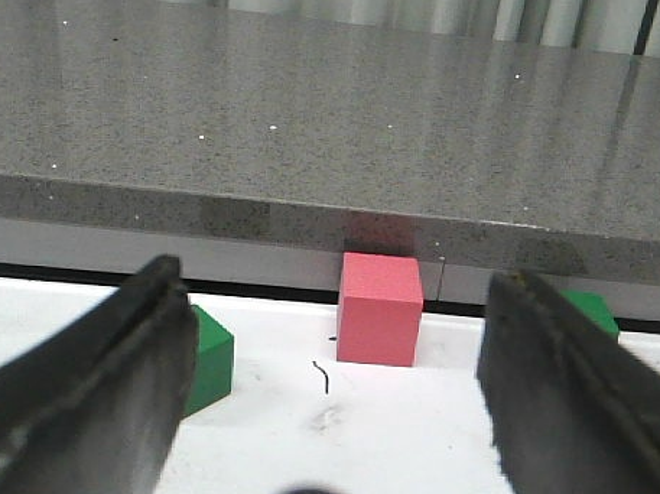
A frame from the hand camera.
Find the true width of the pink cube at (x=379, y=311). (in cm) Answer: about 6.0 cm
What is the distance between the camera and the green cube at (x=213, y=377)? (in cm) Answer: about 47.8 cm
